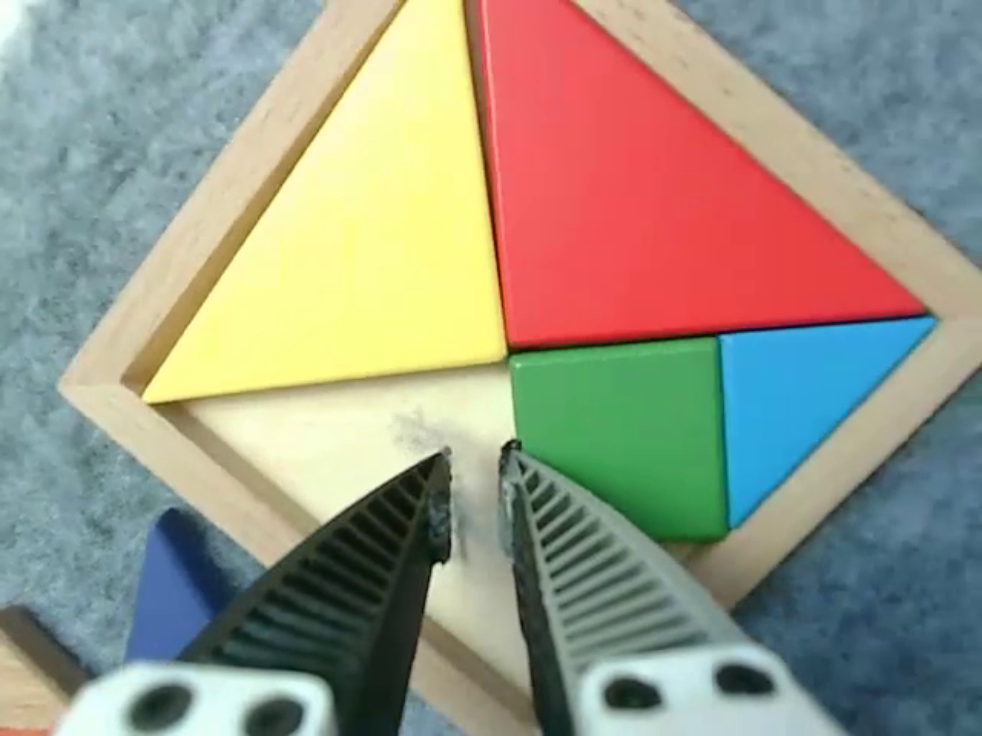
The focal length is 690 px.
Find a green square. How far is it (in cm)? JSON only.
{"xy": [625, 417], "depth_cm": 11.9}
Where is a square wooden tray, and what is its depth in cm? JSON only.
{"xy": [186, 448], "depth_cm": 12.8}
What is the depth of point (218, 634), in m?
0.09
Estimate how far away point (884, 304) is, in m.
0.11
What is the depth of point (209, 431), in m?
0.13
